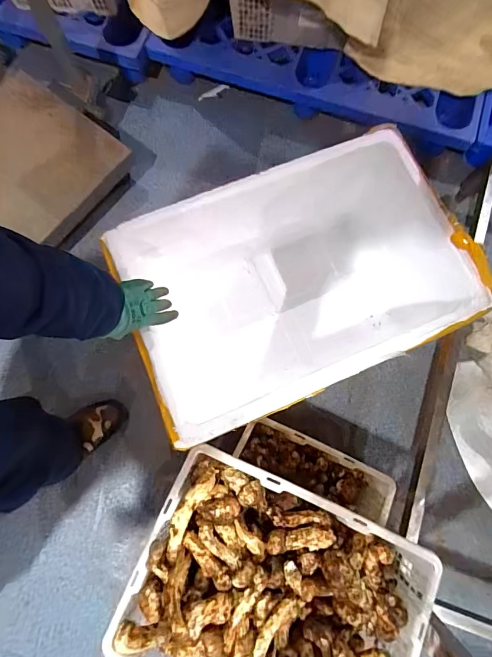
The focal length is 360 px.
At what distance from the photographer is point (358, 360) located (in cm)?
64.5

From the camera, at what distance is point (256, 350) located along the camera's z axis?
926mm

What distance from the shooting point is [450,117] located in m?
1.010

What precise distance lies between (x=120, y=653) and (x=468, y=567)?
31.18 inches

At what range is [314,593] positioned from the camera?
2.063ft

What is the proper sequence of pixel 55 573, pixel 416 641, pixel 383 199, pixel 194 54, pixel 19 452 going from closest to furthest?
pixel 19 452 < pixel 416 641 < pixel 383 199 < pixel 55 573 < pixel 194 54

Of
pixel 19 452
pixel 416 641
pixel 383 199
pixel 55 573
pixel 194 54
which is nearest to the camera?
pixel 19 452

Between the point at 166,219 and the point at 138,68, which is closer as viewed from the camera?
the point at 166,219

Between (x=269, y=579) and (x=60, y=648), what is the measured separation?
0.589m

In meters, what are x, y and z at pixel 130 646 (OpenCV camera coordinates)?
(-0.179, 0.493, 0.597)

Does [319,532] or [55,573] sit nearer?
[319,532]

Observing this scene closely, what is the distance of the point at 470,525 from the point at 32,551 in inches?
41.88

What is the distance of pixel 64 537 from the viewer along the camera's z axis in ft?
2.983

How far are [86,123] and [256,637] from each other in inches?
46.03

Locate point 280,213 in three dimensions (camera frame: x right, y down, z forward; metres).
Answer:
(0.079, -0.267, 0.829)

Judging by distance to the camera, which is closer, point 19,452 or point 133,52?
point 19,452

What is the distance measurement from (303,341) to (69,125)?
2.735 ft

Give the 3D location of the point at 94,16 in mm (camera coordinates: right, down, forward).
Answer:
(-419, -867, 990)

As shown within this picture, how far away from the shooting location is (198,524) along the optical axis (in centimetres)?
65.9

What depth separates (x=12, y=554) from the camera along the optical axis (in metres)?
0.902

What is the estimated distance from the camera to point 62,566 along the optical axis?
2.957 ft

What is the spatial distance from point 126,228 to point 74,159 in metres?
0.428

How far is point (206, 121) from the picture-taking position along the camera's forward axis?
3.559ft
